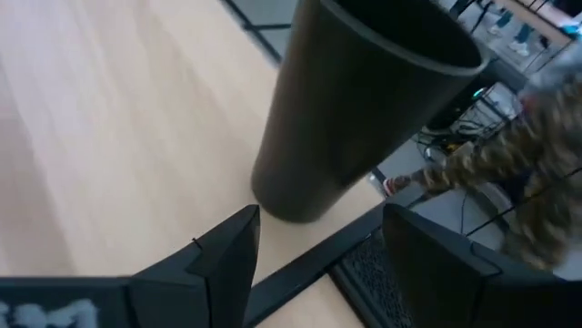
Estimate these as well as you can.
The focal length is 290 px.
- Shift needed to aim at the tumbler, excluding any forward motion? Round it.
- Shift it 0.01 meters to the right and 0.04 meters up.
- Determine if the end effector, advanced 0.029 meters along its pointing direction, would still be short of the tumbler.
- No.
